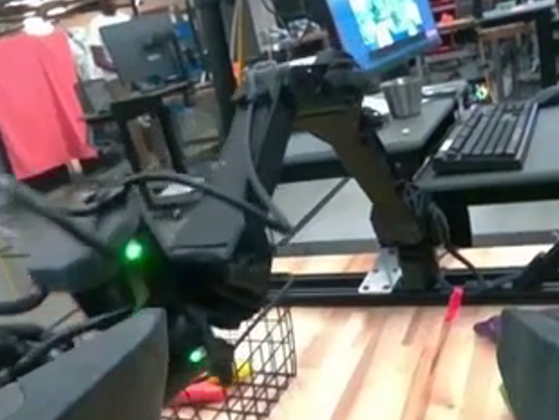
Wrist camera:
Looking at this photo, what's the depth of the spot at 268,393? Around 68.8 centimeters
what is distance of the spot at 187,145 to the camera Around 505.1 centimeters
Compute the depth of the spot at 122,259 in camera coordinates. Around 32.9 centimeters
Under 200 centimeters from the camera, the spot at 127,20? No
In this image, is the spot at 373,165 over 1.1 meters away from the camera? No
